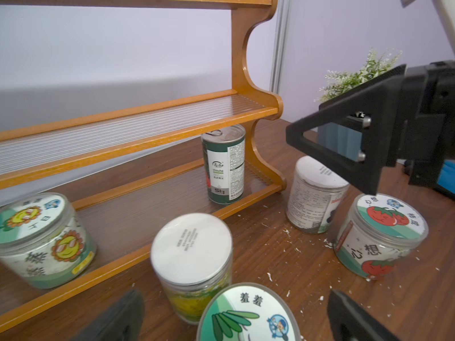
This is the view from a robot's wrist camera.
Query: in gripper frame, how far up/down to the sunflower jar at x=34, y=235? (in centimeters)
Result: down: 5.0 centimeters
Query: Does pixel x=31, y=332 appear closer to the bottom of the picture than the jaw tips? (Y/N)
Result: Y
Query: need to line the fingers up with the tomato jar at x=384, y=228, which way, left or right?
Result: right
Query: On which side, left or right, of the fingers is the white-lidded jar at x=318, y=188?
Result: right
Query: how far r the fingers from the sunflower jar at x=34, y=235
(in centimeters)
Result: 24.2 centimeters
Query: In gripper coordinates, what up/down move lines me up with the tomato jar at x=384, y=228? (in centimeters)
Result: down: 6.1 centimeters
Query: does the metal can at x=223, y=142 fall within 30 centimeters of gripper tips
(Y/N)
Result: Y
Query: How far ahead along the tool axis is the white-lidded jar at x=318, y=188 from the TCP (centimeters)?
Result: 18.3 centimeters
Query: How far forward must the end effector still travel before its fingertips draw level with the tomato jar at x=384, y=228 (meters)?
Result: 0.124 meters
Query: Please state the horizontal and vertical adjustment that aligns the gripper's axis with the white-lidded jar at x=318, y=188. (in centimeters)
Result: right: 12.5 centimeters, down: 4.2 centimeters
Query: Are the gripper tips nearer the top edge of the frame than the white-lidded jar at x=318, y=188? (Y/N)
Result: N
